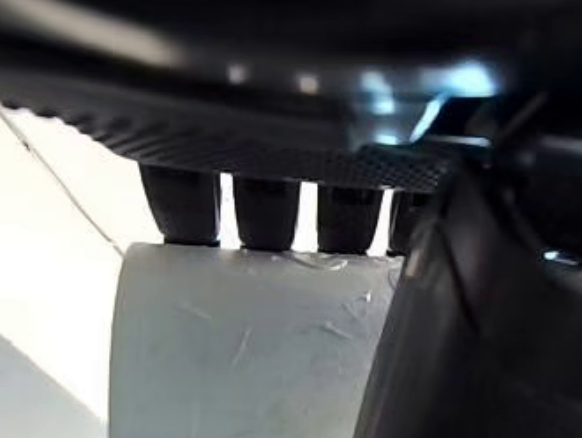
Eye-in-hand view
what is distance of the spot at <388, 145> to the camera
Reply in plain English. -> Roughly 6.4 cm from the viewpoint.
Compute the depth of the spot at <418, 50> in camera coordinates. Reply in plain English. -> 5.0 cm.
I'd like the distance from the camera to the spot at <316, 343>. Reply in plain English. -> Looks like 10.2 cm.
For this image, determine the depth of the spot at <216, 246>. Reply in plain English. -> Somewhere near 12.3 cm.
How far from the camera would you say the spot at <330, 253> is? Reply in plain English. -> About 11.5 cm from the camera.
I need to know: is the spot at <208, 151> over 11 cm from the camera? -> No
